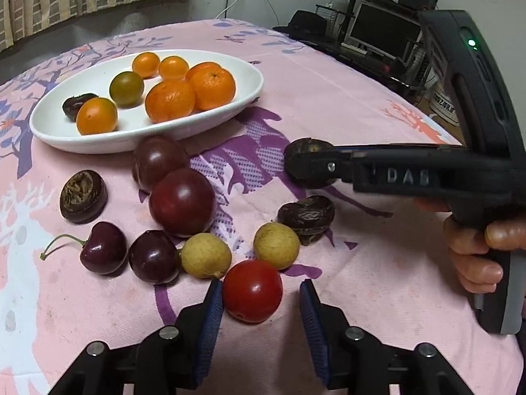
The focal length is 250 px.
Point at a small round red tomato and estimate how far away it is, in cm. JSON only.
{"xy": [252, 292], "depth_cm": 10.8}
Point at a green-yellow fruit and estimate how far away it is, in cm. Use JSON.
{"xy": [276, 245], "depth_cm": 12.7}
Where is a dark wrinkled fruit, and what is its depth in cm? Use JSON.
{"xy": [83, 197], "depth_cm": 13.1}
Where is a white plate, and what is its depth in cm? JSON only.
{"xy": [126, 141], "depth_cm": 14.1}
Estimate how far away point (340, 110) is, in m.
0.28
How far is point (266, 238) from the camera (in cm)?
12.9
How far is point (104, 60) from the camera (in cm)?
30.7
